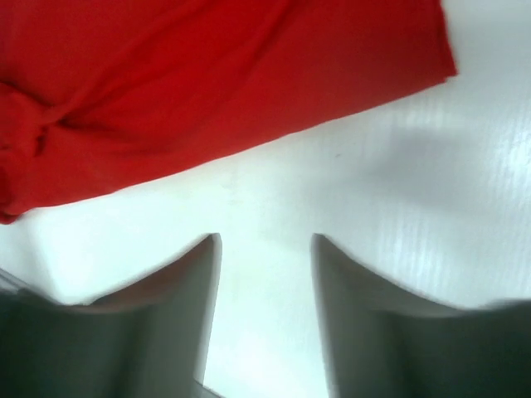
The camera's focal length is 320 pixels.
Is the red cloth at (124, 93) beyond where the jaws end up after a 50 centimetres advance along their pointing direction? Format: JSON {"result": false}
is the gripper right of the red cloth
Format: JSON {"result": true}
